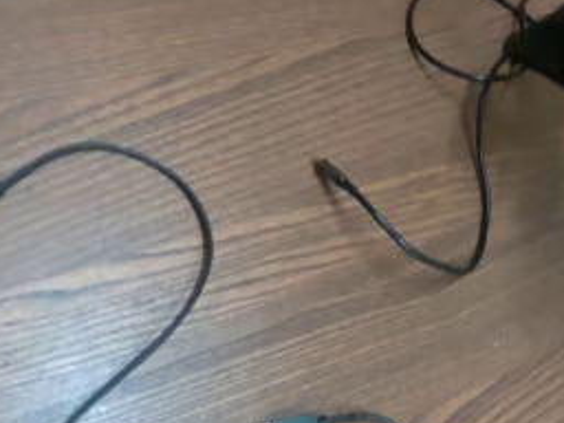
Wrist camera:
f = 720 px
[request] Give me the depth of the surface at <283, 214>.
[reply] 49.7cm.
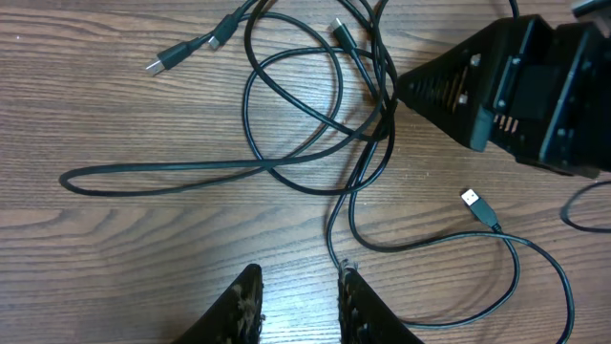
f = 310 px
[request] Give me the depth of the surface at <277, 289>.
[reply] 29.3cm.
